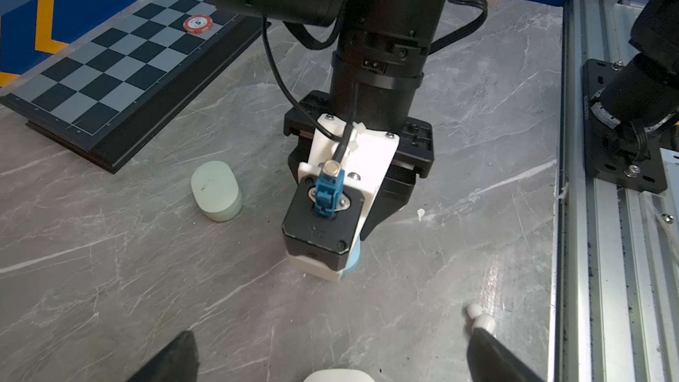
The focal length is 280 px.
Q: To get the white earbuds @ [479, 318] out of the picture by the shortest sideways route, do I slide it left or right?
A: Right
Q: Placing a thin print of this photo face up on a lightbox and looking down, which side would the mint charging case @ [216, 191] appear on: right or left?
A: Left
